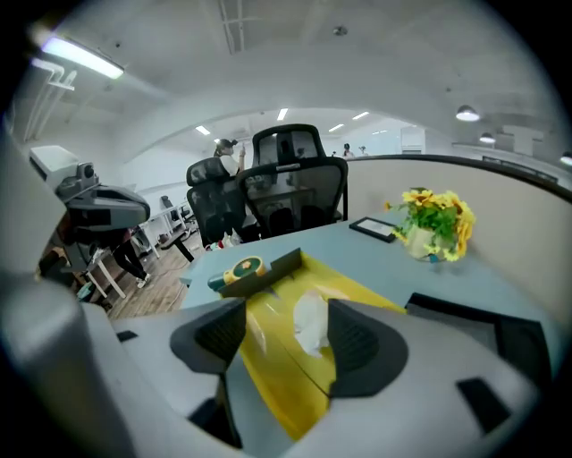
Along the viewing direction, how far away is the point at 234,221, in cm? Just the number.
106.2
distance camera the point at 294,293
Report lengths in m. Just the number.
0.250
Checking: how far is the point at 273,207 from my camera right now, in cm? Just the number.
67.3
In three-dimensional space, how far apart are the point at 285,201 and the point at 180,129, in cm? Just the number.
267.3
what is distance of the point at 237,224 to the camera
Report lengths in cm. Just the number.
107.4
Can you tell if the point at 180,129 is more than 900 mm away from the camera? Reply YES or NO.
YES
